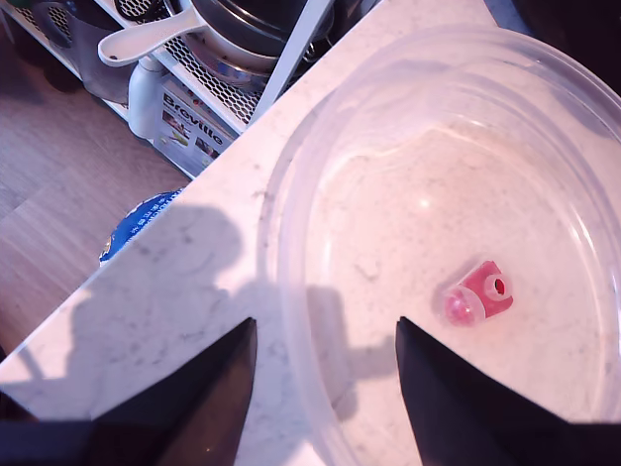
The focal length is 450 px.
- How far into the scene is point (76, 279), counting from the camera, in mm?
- 1039mm
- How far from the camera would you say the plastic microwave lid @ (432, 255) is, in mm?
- 267mm
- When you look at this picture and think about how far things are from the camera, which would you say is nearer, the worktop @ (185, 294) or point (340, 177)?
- the worktop @ (185, 294)
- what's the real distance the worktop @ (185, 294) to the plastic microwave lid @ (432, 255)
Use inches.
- 5.6in
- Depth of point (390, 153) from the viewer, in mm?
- 274mm
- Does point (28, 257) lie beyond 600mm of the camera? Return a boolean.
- true
